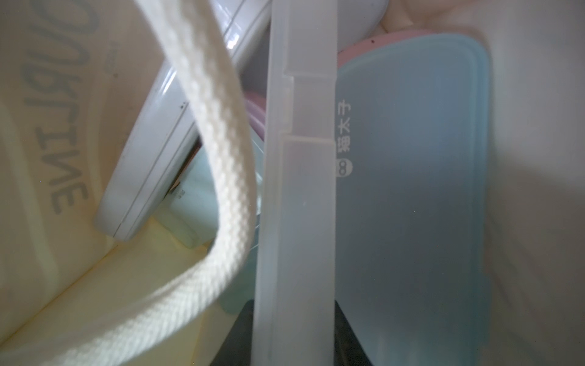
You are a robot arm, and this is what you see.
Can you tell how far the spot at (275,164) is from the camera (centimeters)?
6.7
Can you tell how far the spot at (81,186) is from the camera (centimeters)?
14.5
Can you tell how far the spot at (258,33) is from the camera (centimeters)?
10.2
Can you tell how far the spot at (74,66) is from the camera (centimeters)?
12.2
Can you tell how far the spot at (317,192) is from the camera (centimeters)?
6.7
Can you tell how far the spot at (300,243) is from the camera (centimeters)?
6.7
